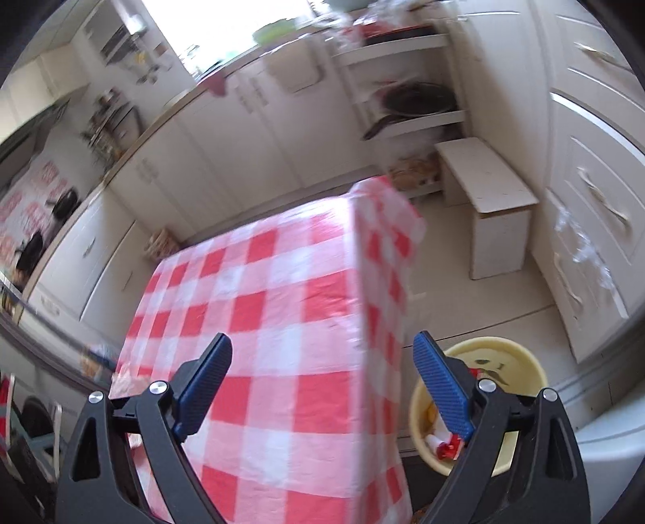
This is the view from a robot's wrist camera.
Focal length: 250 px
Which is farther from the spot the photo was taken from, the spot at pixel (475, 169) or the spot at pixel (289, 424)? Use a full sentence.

When the spot at pixel (475, 169) and the spot at pixel (289, 424) are compared by camera distance, the farther is the spot at pixel (475, 169).

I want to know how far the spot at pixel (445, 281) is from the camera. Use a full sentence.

The distance between the lens and the spot at pixel (445, 281) is 23.9 inches.

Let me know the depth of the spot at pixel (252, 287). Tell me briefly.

The depth of the spot at pixel (252, 287) is 11.8 inches.

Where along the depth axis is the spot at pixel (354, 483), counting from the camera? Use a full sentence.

The estimated depth of the spot at pixel (354, 483) from the camera is 5.0 inches.

